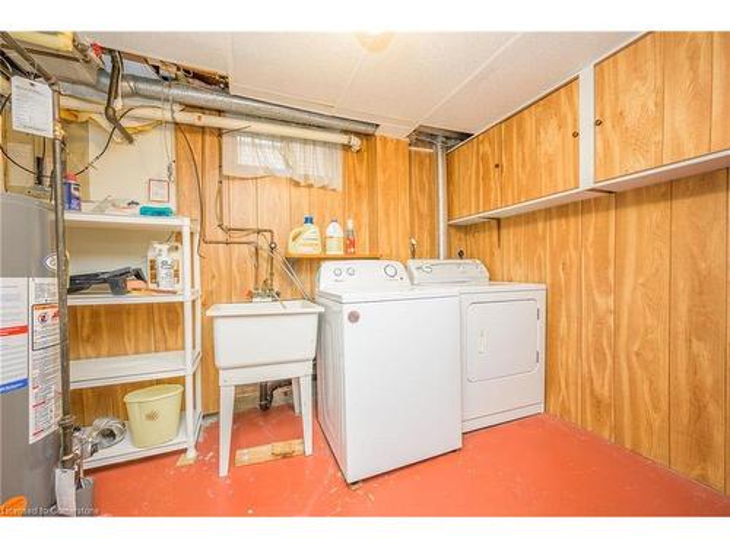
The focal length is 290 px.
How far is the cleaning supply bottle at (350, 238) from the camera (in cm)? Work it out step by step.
Endpoints: (350, 218), (350, 254)
Actual size ≈ 27.3 cm
Size in the image = 254 − 218 = 36 px
Depth = focal length × actual size / size in the image = 290 × 27.3 / 36 = 219.9 cm
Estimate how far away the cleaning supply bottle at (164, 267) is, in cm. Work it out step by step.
Endpoints: (165, 243), (166, 290)
Actual size ≈ 26.4 cm
Size in the image = √((166 − 165)² + (290 − 243)²) = 47 px
Depth = focal length × actual size / size in the image = 290 × 26.4 / 47 = 162.9 cm
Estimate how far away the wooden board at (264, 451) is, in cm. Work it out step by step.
Endpoints: (234, 459), (303, 445)
Actual size ≈ 39.3 cm
Size in the image = √((303 − 234)² + (459 − 445)²) = 70 px
Depth = focal length × actual size / size in the image = 290 × 39.3 / 70 = 162.8 cm
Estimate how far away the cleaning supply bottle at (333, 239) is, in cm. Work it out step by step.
Endpoints: (334, 218), (334, 255)
Actual size ≈ 26.6 cm
Size in the image = 255 − 218 = 37 px
Depth = focal length × actual size / size in the image = 290 × 26.6 / 37 = 208.5 cm
